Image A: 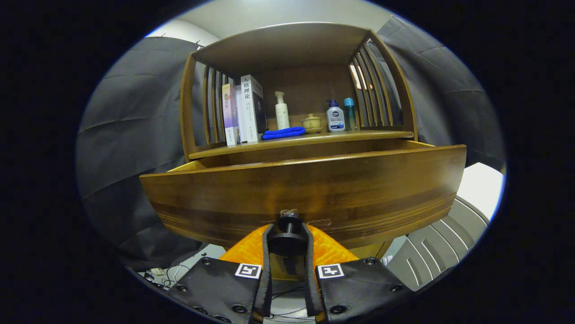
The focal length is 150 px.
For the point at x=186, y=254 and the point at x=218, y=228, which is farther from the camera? point at x=186, y=254
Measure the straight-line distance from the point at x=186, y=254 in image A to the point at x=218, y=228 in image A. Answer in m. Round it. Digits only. 1.09
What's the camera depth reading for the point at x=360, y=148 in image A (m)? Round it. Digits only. 0.33
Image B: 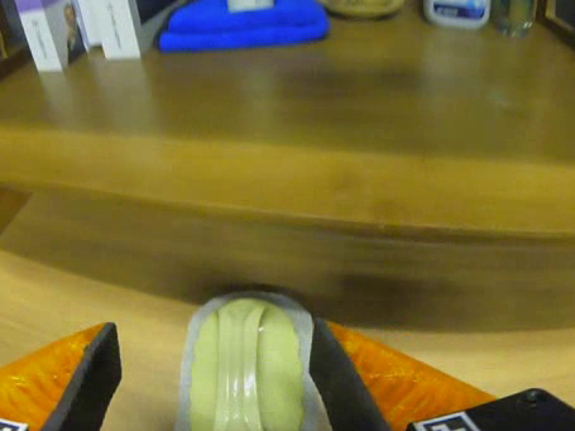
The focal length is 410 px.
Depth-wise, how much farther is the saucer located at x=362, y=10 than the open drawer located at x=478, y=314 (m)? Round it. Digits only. 0.08
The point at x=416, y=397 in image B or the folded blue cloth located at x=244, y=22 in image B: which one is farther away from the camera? folded blue cloth located at x=244, y=22 in image B
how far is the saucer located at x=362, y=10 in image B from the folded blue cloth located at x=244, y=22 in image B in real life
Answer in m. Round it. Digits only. 0.11
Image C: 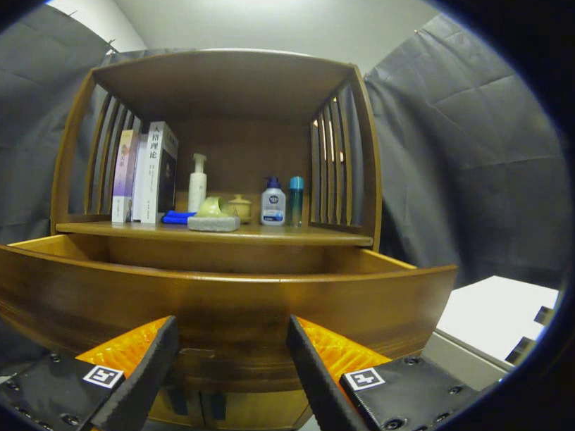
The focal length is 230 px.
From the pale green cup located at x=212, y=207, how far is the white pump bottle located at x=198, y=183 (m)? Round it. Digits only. 0.24
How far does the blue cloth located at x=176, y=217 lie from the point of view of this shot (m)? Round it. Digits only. 0.46
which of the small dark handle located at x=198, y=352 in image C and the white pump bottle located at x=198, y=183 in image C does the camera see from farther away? white pump bottle
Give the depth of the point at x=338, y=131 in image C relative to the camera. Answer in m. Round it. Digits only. 0.51
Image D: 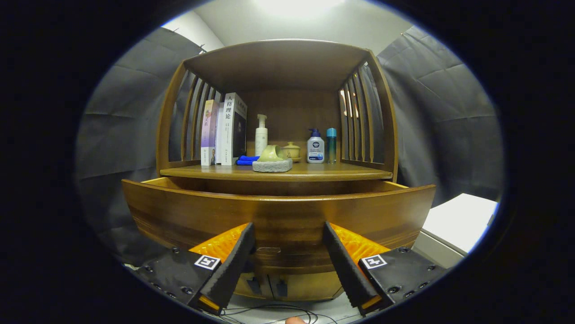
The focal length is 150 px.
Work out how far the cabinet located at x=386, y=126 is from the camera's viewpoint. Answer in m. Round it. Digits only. 0.27
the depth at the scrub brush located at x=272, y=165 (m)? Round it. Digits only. 0.28
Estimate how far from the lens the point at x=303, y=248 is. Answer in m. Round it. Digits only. 0.15
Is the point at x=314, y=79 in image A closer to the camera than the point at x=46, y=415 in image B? No
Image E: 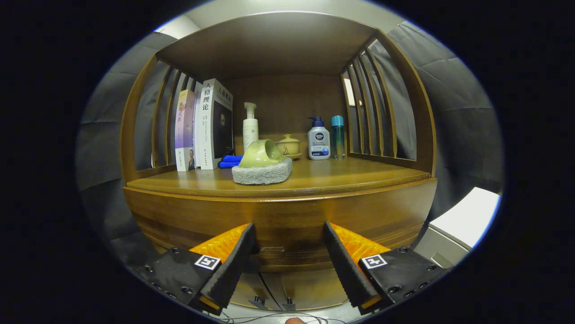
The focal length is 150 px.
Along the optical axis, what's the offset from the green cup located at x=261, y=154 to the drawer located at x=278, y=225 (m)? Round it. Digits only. -0.04
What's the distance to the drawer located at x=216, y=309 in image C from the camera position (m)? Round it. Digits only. 0.14
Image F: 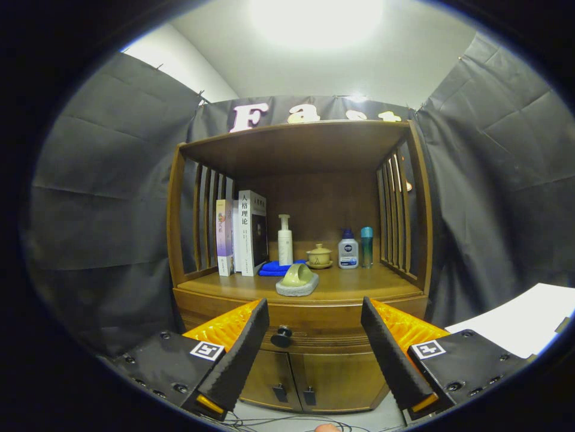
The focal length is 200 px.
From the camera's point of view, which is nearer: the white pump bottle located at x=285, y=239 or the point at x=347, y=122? point at x=347, y=122
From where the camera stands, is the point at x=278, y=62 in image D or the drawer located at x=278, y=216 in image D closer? drawer located at x=278, y=216 in image D
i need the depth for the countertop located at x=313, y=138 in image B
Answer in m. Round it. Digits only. 0.20
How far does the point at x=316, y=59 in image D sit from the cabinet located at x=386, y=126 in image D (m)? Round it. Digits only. 0.32
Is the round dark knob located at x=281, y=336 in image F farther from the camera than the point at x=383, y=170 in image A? Yes
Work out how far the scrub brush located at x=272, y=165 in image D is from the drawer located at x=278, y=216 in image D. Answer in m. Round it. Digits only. 0.15
